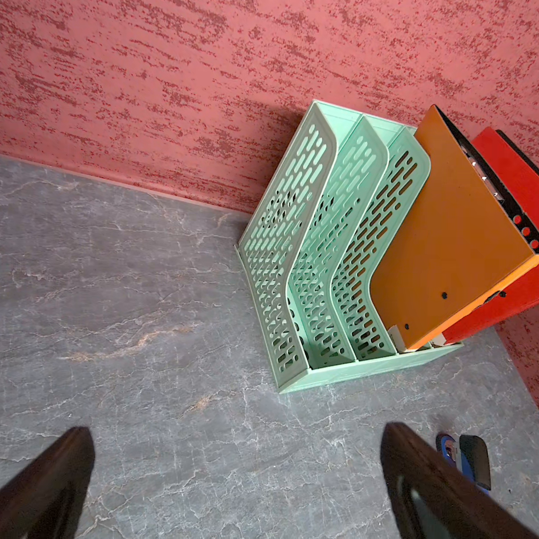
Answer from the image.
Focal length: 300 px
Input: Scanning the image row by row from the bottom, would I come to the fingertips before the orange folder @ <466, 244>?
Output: Yes.
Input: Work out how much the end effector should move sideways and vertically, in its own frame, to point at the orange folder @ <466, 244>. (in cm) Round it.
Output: Shift 26 cm right and 5 cm down.
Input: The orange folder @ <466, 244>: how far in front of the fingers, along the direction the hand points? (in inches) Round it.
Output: 10 in forward.
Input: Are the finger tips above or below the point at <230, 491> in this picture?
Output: In the picture, the finger tips are above the point at <230, 491>.
